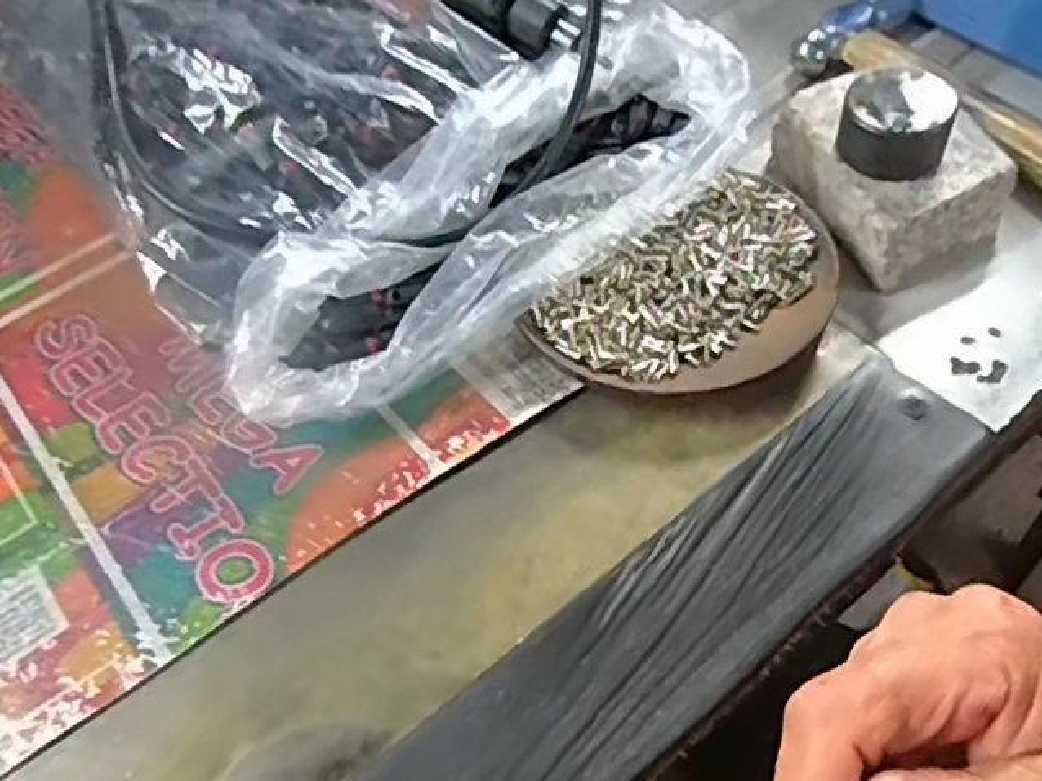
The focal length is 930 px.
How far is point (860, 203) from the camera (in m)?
0.344
